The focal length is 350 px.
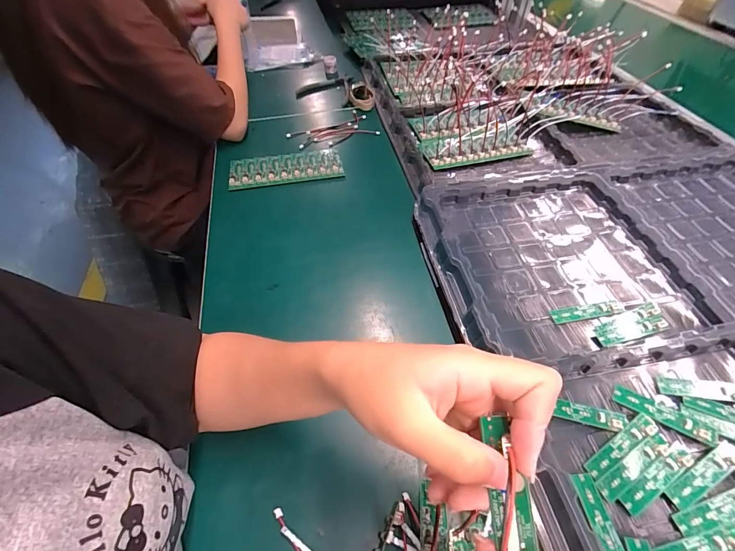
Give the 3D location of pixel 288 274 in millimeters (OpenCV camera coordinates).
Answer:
(-107, -2, 470)

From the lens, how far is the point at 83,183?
84.5cm

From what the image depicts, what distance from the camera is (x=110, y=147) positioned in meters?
0.588

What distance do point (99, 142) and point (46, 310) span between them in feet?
1.737

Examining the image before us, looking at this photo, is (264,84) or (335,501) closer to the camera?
(335,501)

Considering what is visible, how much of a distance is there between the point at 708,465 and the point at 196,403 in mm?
439

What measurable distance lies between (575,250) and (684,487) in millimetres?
264

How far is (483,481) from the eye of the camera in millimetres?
147

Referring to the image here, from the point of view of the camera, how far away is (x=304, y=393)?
0.756ft

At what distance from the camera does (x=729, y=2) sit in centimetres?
96.2

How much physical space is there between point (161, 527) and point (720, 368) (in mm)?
513

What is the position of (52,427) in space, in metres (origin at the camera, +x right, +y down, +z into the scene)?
(-0.180, 0.087, 0.197)

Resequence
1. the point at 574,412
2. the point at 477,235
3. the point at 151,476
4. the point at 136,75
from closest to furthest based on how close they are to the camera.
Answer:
the point at 151,476 → the point at 574,412 → the point at 477,235 → the point at 136,75

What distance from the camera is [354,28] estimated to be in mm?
943

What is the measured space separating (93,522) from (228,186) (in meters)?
0.481

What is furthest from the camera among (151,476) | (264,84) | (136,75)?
(264,84)

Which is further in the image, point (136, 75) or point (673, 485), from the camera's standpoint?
point (136, 75)

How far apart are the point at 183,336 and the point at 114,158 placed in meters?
0.493

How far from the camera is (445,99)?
0.723m

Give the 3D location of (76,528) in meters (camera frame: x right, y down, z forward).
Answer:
(-0.159, 0.139, 0.189)

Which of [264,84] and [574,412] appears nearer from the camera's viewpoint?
[574,412]

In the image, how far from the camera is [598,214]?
1.605 feet

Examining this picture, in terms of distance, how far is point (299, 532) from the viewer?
298 mm
